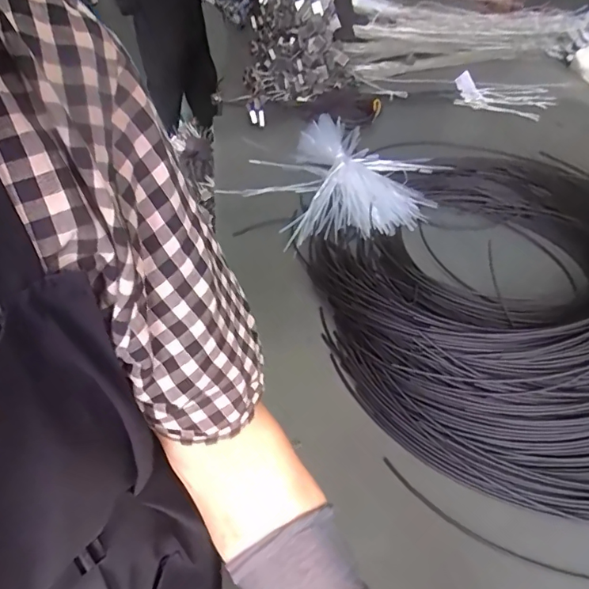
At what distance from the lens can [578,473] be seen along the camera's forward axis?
0.531 m

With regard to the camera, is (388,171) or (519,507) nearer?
(519,507)

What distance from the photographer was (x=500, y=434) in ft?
1.824

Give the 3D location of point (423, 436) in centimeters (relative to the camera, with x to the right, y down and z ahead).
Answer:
(15.2, 16.7, 56.9)

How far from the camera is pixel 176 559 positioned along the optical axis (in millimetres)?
415

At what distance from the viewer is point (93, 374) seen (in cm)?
22.8

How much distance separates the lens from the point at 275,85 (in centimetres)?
125.7

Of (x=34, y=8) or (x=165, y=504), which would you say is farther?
(x=165, y=504)

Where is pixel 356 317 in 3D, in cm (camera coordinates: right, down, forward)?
(8.6, 3.2, 67.4)

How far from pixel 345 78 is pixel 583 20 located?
1.017m

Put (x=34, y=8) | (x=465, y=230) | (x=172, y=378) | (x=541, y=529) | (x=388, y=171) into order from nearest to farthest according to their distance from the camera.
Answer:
1. (x=34, y=8)
2. (x=172, y=378)
3. (x=541, y=529)
4. (x=465, y=230)
5. (x=388, y=171)

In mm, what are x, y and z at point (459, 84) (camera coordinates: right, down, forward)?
(403, -514, 1184)

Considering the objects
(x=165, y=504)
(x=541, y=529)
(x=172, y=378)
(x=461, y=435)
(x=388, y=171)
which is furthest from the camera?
(x=388, y=171)

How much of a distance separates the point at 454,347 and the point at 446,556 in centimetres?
23.3

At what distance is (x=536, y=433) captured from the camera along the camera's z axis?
55.5cm

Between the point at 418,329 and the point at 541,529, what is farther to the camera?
the point at 418,329

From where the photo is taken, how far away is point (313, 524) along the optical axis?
0.332 m

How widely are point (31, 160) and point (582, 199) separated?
896 mm

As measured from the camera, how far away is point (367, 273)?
29.01 inches

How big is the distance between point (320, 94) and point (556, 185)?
0.612 meters

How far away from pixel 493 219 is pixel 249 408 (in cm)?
70.5

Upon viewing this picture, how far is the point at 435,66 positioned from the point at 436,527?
1247mm

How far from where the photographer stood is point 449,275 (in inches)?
30.29
